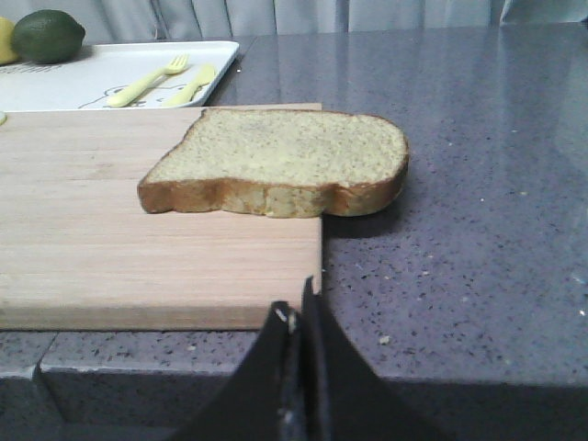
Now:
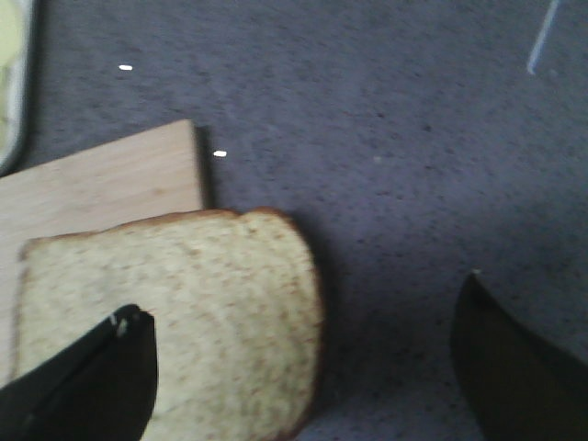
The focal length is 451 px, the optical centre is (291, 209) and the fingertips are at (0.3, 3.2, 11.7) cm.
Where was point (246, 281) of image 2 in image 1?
[355, 134]
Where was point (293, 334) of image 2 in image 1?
[384, 155]
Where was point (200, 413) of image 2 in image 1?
[310, 168]
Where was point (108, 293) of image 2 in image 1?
[258, 127]
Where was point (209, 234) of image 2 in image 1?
[332, 118]
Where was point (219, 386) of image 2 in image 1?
[327, 161]
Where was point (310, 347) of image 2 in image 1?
[396, 160]
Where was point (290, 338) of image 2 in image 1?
[382, 155]
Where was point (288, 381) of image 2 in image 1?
[377, 168]
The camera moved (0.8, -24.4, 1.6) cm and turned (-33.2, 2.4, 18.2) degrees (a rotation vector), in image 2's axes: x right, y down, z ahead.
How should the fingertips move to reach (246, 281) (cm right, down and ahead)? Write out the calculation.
Same point in image 1: (355, 134)
Lens distortion: small
With the camera's turn undone = (355, 134) rotated by (33.2, -2.4, -18.2) degrees = (267, -222)
Shift in y = -222 − 281 = -503 px
Pixels from centre = -222 − 209 = -431 px
Depth = (focal length × move down − pixels from centre × move ahead) ÷ shift = (451 × (-24.4) − (-431) × 1.6) ÷ (-503) = (-11004.4 − (-689.6)) ÷ (-503) = -10314.8 ÷ (-503) = 20.5 cm
Right of the camera = (x − centre x) × depth ÷ focal length = (246 − 291) × 20.5 ÷ 451 = -2.0 cm
Down from the camera = (y − centre y) × depth ÷ focal length = (281 − 209) × 20.5 ÷ 451 = 3.3 cm
Offset = (right, down, depth) − fingertips = (-2.0, 3.3, 20.5) − (0.3, 3.2, 11.7) = (-2.3, 0.1, 8.8) cm
If I closed now, would that point be between the fingertips? no
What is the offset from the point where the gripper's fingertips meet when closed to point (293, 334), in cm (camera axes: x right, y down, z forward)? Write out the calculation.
Same point in image 1: (384, 155)
Lens distortion: small
With the camera's turn undone = (384, 155) rotated by (33.2, -2.4, -18.2) degrees = (311, -199)
Shift in y = -199 − 334 = -533 px
Pixels from centre = -199 − 209 = -408 px
Depth = (focal length × move down − pixels from centre × move ahead) ÷ shift = (451 × (-24.4) − (-408) × 1.6) ÷ (-533) = (-11004.4 − (-652.8)) ÷ (-533) = -10351.6 ÷ (-533) = 19.4 cm
Right of the camera = (x − centre x) × depth ÷ focal length = (293 − 291) × 19.4 ÷ 451 = 0.1 cm
Down from the camera = (y − centre y) × depth ÷ focal length = (334 − 209) × 19.4 ÷ 451 = 5.4 cm
Offset = (right, down, depth) − fingertips = (0.1, 5.4, 19.4) − (0.3, 3.2, 11.7) = (-0.2, 2.2, 7.7) cm
If I closed now, would that point be between the fingertips? no
